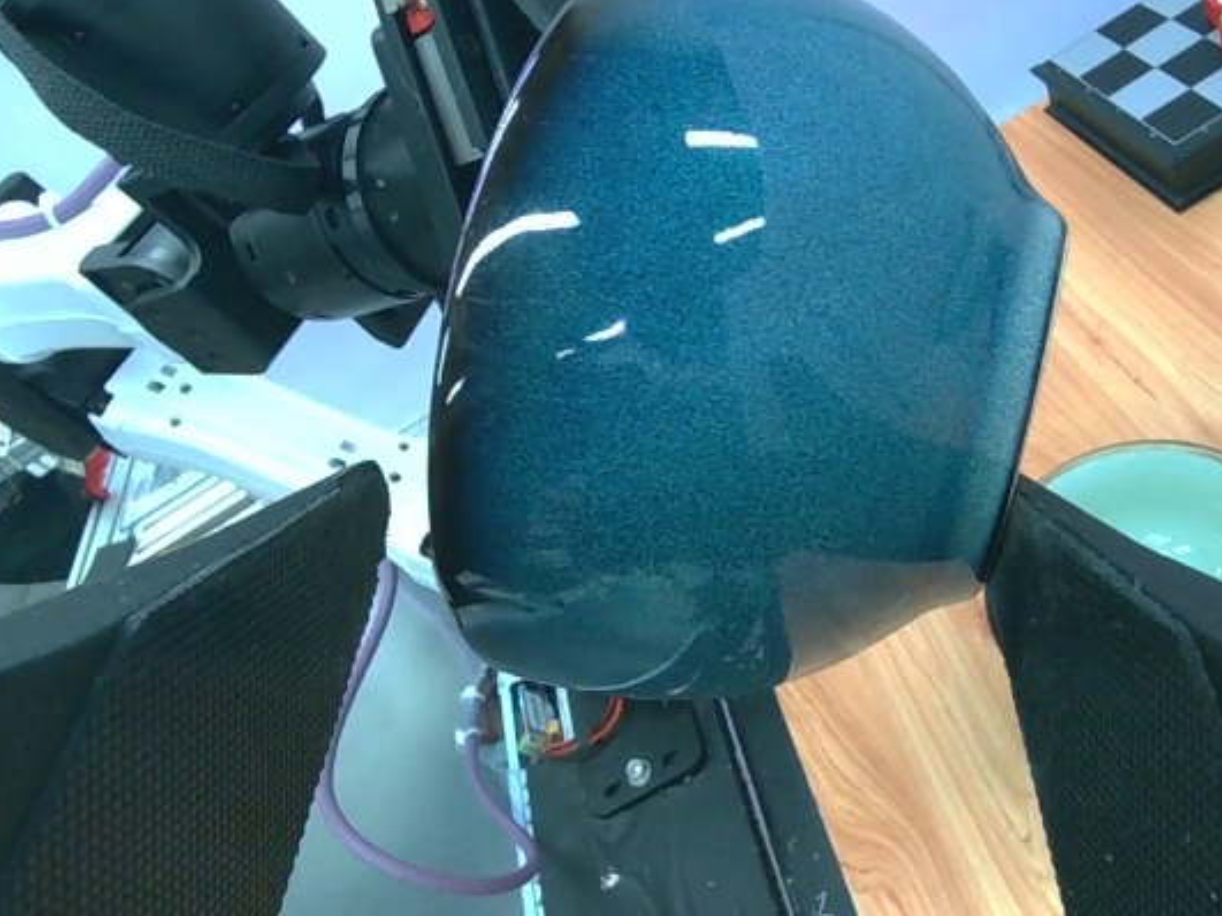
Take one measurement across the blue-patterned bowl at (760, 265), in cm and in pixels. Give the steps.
Real span: about 7.2 cm
Edges: (455, 273), (1029, 405)
Span in the image = sqrt((1029 - 455)^2 + (405 - 273)^2) = 589 px
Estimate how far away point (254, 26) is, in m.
0.25
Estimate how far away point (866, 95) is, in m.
0.12
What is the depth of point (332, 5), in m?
0.62
